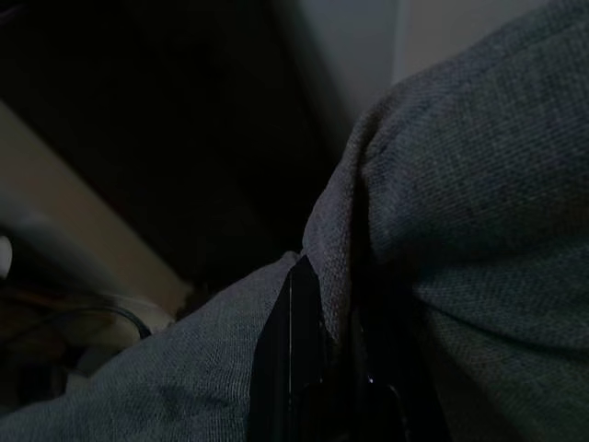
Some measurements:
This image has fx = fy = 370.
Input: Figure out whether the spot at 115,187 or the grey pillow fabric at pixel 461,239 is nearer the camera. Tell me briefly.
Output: The grey pillow fabric at pixel 461,239, it seems.
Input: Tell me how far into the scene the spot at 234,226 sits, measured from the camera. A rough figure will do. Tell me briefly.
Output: The depth is 830 mm.
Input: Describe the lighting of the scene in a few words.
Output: Very dim and dark
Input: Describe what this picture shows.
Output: A dark close-up shows grey fabric bunched up at a black gripper, with a dim, blurry background that includes a thin dark cable at the lower left.
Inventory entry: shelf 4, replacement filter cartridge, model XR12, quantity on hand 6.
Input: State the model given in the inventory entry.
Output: XR12
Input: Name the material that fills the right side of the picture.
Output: Grey woven or knitted fabric
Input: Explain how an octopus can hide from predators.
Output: An octopus can change the colour and texture of its skin to blend in with its surroundings.
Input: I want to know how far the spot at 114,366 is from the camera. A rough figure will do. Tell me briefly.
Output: I'd say 130 mm.
